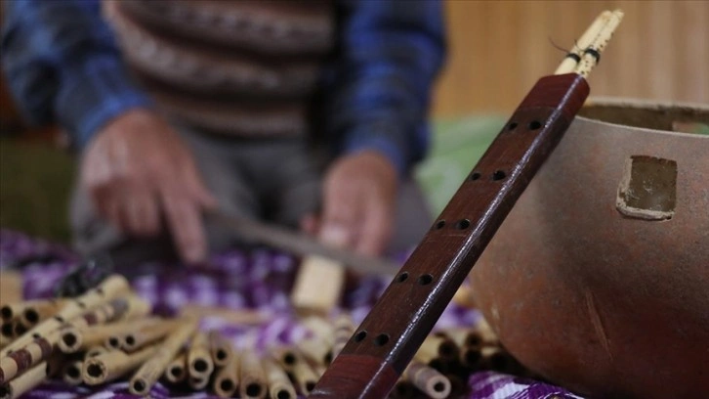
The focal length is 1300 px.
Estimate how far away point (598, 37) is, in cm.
91.0
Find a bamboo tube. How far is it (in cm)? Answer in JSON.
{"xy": [98, 334], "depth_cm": 97.1}
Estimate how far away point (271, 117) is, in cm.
160.3
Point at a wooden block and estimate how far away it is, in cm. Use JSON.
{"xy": [317, 286], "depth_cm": 135.1}
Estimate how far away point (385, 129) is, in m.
1.55
